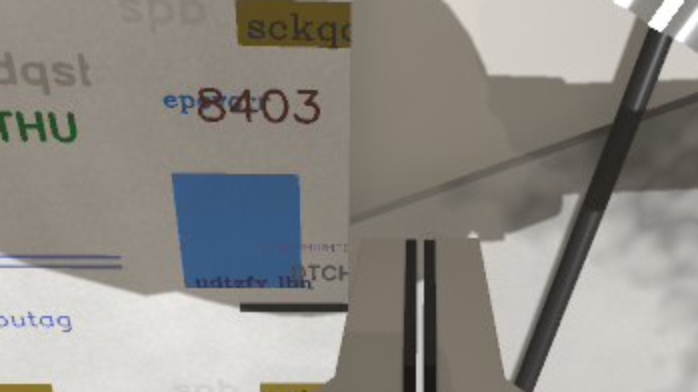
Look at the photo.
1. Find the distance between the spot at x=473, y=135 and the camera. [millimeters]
140
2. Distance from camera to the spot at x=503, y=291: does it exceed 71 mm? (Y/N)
Y.
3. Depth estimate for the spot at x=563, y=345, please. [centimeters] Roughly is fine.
16
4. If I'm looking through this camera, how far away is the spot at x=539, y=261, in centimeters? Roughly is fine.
15
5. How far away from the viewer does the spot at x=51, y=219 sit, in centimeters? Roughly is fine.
15
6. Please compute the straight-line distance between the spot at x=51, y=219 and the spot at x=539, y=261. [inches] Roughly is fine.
3
